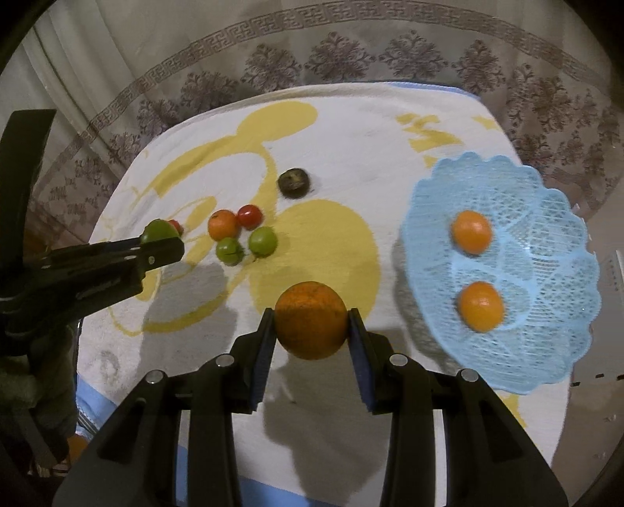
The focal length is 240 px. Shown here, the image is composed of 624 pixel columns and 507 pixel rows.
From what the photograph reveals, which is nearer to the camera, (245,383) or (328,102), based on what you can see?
(245,383)

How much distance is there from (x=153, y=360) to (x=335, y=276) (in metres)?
0.24

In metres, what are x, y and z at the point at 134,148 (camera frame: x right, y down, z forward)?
(-0.485, -0.290, 0.477)

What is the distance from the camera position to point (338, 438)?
15.5cm

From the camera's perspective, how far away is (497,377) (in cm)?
10.7

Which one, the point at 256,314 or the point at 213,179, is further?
the point at 213,179

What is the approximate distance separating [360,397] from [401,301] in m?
0.09

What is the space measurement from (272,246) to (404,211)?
140mm

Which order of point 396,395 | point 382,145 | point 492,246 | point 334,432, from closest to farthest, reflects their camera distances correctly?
point 396,395 → point 334,432 → point 492,246 → point 382,145

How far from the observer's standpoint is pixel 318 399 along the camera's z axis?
17.5 cm

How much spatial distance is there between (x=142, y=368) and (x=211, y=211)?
0.23 m

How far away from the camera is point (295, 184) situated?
26.2 centimetres

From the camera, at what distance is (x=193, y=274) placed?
263 millimetres

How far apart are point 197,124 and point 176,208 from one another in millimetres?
253

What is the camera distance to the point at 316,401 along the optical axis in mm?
174

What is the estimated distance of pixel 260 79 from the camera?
0.43 m

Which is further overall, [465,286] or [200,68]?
[200,68]

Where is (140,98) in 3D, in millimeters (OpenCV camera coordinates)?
(-458, -418, 417)

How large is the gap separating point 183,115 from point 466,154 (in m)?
0.66

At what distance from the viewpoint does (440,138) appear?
9.98 inches

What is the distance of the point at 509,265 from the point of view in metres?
0.17

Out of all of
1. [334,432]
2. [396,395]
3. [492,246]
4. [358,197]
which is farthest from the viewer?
[358,197]

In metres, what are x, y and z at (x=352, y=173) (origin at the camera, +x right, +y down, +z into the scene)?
(0.048, -0.095, 0.272)
